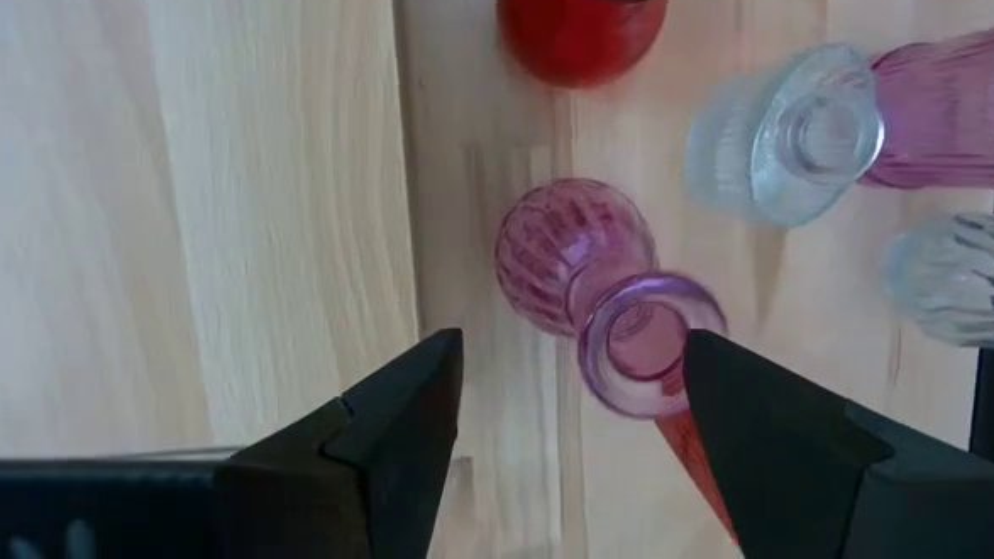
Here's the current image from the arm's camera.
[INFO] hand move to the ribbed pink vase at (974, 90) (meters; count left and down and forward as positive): (-0.142, -0.046, +0.100)
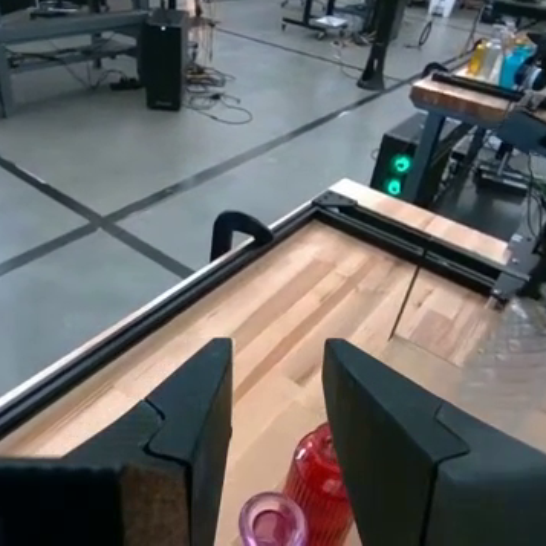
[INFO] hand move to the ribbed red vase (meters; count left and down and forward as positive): (-0.036, +0.166, +0.141)
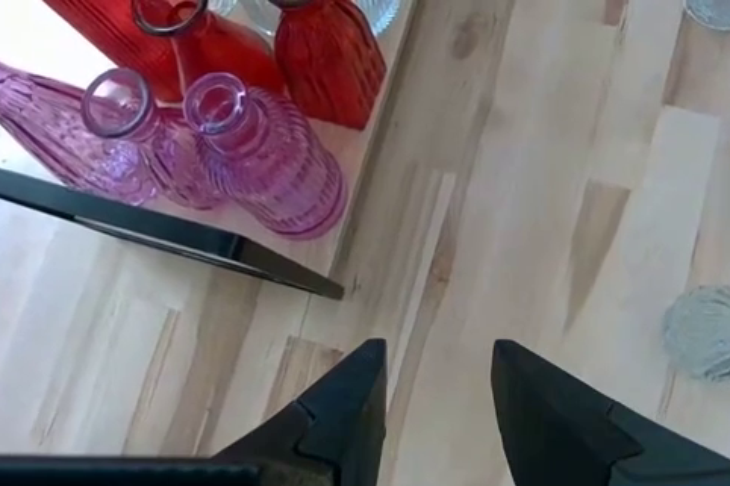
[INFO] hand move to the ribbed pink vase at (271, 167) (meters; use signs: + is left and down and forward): (+0.076, -0.023, +0.153)
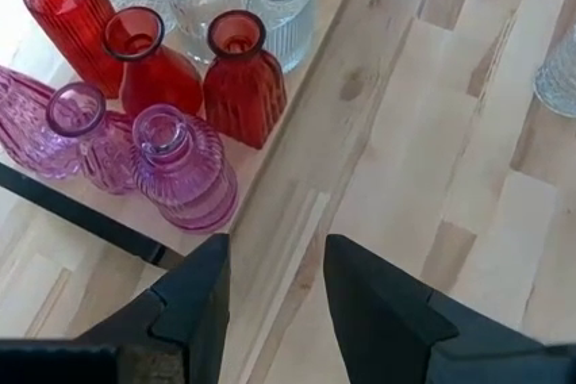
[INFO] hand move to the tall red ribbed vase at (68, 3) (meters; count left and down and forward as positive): (+0.128, -0.066, +0.215)
